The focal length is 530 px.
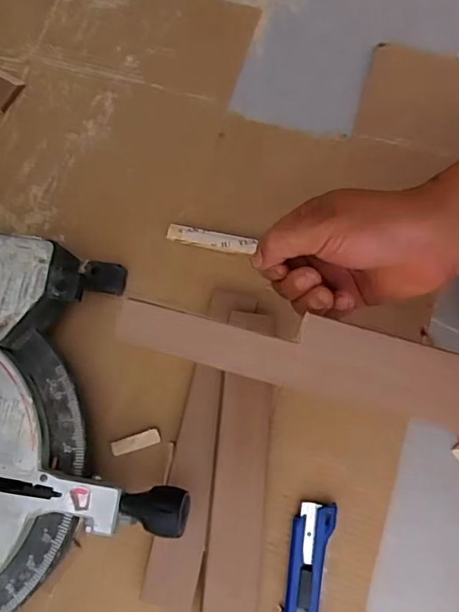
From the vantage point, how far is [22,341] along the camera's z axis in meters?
0.501

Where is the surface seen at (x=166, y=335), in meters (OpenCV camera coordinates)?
(-0.038, 0.018, 0.320)

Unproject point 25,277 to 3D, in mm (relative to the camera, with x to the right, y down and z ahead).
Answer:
(-192, -27, 490)

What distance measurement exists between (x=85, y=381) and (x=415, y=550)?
0.360 meters

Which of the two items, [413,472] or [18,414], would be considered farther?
[413,472]

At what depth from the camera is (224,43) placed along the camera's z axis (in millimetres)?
629

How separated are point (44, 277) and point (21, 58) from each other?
32.4 cm

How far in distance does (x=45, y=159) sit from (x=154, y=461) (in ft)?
1.192

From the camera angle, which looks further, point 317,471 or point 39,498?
point 317,471

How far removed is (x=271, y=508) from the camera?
1.690 ft

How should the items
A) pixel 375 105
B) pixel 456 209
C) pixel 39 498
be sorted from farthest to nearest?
pixel 375 105, pixel 39 498, pixel 456 209

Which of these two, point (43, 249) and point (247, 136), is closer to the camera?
point (43, 249)

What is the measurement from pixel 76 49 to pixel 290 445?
52.6 cm

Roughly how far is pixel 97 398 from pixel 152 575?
6.72 inches

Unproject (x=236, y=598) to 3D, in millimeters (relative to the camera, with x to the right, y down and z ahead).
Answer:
(6, 270, 496)

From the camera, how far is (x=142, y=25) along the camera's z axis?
629mm

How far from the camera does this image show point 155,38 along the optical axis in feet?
2.063

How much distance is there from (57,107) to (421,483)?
0.576 metres

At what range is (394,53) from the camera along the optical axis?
606mm

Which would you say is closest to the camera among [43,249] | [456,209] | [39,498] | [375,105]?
[456,209]

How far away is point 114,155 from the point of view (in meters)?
0.602

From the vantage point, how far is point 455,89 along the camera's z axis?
590 mm

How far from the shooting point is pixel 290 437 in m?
0.523
